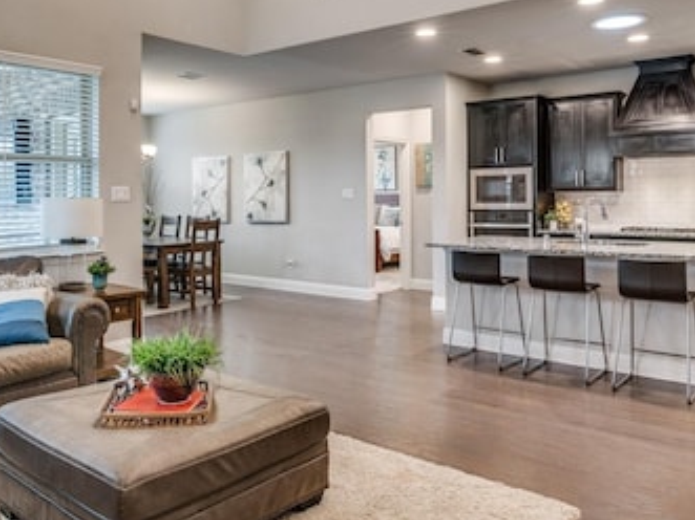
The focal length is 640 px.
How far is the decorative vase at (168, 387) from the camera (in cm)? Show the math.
Edge pixels: (148, 384), (194, 388)
Physical span: about 18.1 cm
Span in pixels = sqrt((194 - 148)^2 + (388 - 384)^2) = 46 px
Depth = focal length * physical span / span in pixels = 640 * 18.1 / 46 = 251.8 cm
